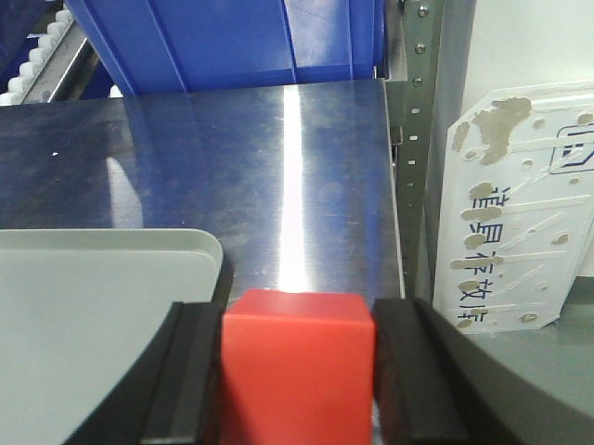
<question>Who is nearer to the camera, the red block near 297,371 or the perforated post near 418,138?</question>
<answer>The red block</answer>
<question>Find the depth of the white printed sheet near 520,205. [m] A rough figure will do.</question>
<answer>Approx. 0.86 m</answer>
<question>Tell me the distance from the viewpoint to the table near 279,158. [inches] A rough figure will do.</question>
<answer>Approx. 17 in</answer>
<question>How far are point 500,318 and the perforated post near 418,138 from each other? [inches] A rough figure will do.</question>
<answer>Approx. 24 in</answer>
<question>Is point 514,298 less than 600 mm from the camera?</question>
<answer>No</answer>
